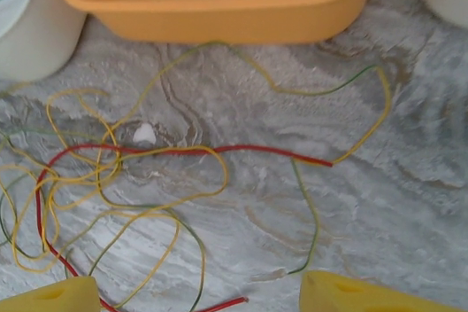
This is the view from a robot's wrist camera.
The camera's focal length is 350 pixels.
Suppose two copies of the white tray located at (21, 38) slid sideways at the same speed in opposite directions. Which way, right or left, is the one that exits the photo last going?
Right.
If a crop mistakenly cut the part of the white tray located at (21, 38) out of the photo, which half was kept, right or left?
Right.
